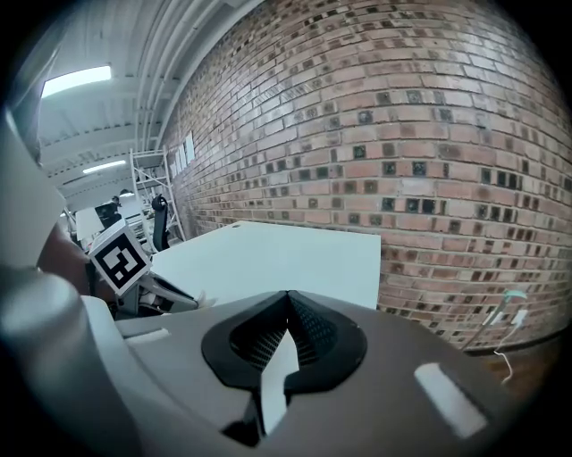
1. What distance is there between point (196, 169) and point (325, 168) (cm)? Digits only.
126.5
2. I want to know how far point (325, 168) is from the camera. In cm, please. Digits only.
48.2
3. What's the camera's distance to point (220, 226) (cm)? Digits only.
112.2
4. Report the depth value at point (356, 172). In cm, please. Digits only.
42.6
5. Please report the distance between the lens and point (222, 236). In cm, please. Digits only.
61.0
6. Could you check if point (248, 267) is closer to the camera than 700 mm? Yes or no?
yes
